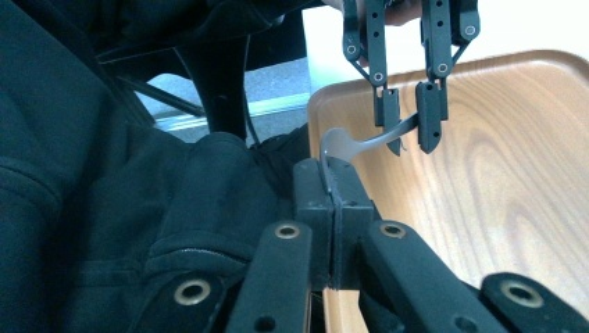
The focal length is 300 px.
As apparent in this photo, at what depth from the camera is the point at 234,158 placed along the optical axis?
29.8 centimetres

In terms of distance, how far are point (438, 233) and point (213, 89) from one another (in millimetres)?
374

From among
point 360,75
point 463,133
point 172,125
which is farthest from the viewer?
point 172,125

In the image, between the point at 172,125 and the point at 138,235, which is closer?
the point at 138,235

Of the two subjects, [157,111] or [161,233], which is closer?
[161,233]

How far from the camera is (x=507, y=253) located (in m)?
0.197

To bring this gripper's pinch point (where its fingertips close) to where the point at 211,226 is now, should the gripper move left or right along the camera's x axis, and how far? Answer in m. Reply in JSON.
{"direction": "left", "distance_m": 0.070}

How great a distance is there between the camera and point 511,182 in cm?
22.8

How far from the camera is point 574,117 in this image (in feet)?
0.833

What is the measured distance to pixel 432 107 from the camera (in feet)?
0.575

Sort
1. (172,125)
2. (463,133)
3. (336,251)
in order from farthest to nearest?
(172,125) > (463,133) > (336,251)

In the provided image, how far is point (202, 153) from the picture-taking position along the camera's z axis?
0.299 m

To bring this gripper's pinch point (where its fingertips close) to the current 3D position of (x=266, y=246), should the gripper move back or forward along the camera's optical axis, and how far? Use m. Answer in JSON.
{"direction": "back", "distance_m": 0.045}

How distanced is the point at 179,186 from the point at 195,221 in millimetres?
54

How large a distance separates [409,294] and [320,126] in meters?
0.263

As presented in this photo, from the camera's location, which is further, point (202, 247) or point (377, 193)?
point (377, 193)

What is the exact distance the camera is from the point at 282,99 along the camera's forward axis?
1.578 metres

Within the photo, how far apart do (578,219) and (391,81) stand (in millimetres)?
197

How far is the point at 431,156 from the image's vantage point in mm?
259

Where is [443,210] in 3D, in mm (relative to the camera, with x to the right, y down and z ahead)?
(112, 33, 225)

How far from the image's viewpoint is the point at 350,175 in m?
0.104

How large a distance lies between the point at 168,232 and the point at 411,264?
19.9cm

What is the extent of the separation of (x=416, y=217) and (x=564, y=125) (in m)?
0.154

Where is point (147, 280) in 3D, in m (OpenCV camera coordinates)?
(-0.100, 0.079, 0.206)

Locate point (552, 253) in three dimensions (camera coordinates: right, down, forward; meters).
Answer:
(0.165, 0.056, 0.192)

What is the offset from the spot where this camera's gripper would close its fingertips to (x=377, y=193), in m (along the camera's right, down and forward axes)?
(0.059, 0.016, 0.134)

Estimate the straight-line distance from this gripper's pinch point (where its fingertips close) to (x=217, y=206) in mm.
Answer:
151
